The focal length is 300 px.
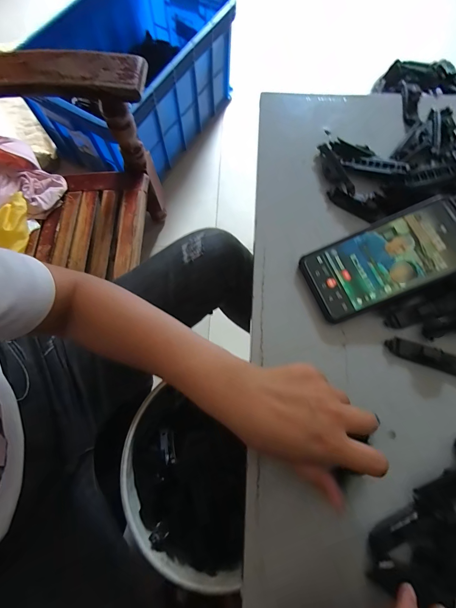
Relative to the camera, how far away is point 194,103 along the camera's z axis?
3.043 feet

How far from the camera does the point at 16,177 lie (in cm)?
65.2

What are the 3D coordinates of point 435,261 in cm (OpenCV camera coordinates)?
(20.8, -4.4, 31.1)

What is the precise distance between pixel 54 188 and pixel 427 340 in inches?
29.94

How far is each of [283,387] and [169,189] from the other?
936mm

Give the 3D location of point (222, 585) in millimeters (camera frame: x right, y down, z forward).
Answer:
(-11, 386, 452)

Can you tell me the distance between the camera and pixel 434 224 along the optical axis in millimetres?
317

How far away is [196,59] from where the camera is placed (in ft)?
2.62

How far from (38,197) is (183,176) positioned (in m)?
0.52

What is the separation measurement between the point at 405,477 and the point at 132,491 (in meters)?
0.39

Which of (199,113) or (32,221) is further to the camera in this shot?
(199,113)

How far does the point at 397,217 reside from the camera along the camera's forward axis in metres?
0.33

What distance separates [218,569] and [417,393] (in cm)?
39.5

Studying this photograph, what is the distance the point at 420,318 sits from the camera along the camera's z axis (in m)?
0.33

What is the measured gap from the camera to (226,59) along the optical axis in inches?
36.76

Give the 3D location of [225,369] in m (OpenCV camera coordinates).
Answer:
(-0.003, 0.051, 0.249)

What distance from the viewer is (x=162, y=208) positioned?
89.2cm

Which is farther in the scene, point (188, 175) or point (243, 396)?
point (188, 175)

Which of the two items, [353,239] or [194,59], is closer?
[353,239]

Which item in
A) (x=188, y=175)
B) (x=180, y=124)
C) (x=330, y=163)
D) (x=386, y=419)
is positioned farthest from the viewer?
(x=188, y=175)

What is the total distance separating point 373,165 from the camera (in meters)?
0.36

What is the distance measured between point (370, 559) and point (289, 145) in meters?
0.44

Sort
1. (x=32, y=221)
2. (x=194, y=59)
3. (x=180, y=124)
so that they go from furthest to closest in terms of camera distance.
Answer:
(x=180, y=124) > (x=194, y=59) > (x=32, y=221)
